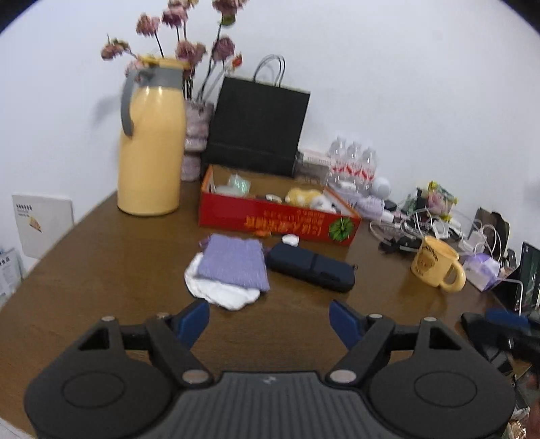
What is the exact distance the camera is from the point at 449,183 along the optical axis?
0.891m

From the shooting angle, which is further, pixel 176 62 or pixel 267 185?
pixel 267 185

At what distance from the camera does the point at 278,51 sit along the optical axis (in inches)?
24.06

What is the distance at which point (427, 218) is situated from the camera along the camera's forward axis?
0.870 m

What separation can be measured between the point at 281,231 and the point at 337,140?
477 mm

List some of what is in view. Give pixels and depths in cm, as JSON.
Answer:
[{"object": "white cloth", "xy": [219, 292], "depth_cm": 29.8}, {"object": "red box", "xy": [276, 224], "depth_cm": 47.8}, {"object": "purple knitted cloth", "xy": [233, 261], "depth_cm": 36.1}, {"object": "tall yellow jug", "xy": [150, 145], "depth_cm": 38.7}, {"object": "dark navy pouch", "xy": [310, 266], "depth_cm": 36.9}, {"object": "brown table", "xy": [101, 256], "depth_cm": 31.1}]

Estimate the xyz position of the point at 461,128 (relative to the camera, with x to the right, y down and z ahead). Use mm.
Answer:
(828, -498, 764)

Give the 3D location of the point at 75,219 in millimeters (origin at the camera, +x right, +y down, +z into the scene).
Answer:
(-786, -99, 788)

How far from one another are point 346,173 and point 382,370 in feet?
2.665

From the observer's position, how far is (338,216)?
487 millimetres

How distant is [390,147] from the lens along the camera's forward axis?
80.1cm

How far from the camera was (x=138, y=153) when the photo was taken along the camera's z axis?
38.7 centimetres

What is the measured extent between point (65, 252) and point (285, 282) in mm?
348

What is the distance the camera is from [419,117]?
0.743 metres

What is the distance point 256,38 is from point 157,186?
569 millimetres

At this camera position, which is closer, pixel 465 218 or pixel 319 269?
pixel 319 269

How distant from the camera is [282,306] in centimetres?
31.9

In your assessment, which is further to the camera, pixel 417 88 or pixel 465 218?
pixel 465 218
